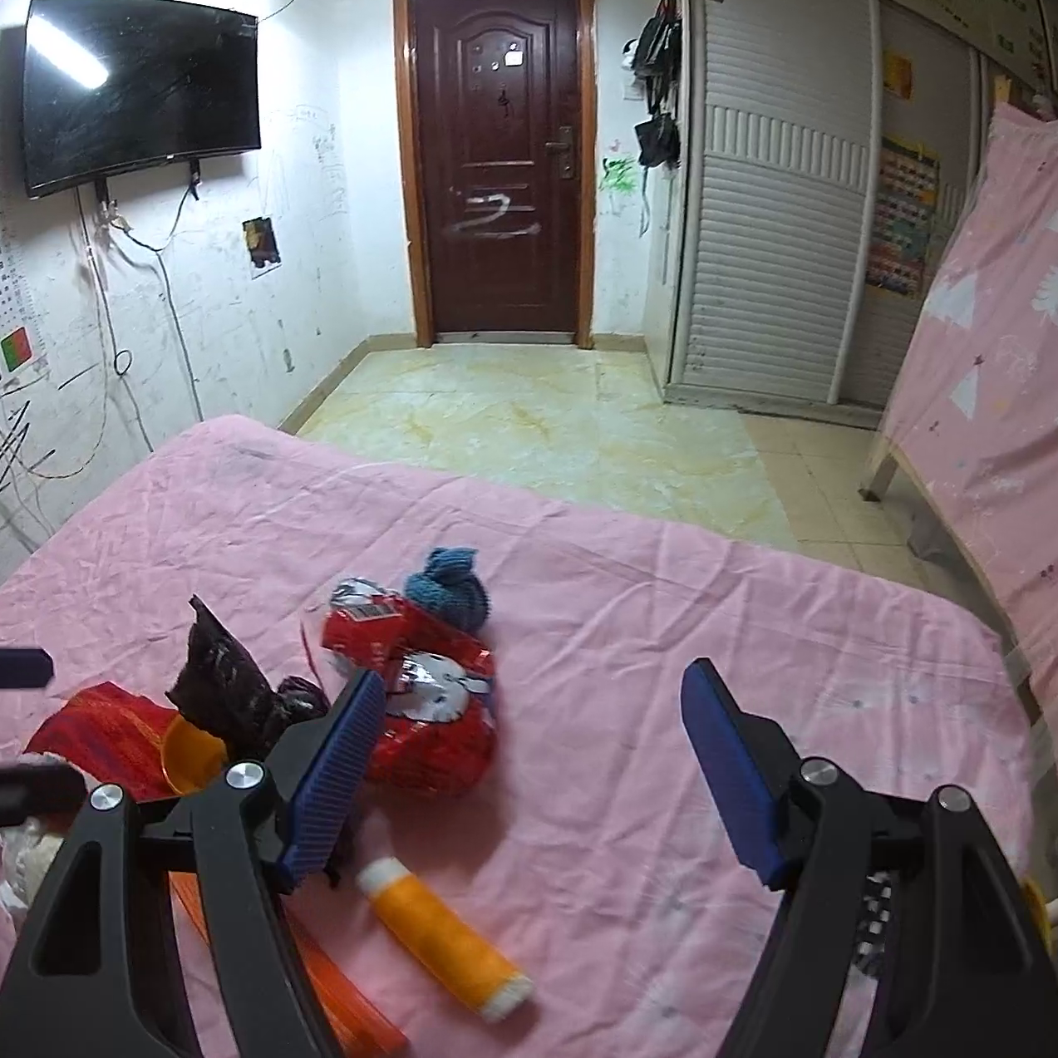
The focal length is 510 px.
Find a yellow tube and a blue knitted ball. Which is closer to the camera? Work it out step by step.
Yellow tube: pixel (443, 934), depth ≈ 10.7 cm
Blue knitted ball: pixel (451, 593), depth ≈ 18.7 cm
Compare the depths: 10.7 < 18.7
Closer to the camera: yellow tube
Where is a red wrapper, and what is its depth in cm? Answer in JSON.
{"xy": [435, 710], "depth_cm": 14.4}
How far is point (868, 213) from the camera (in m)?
1.297
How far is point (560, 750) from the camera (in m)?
0.166
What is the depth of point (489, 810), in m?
0.149
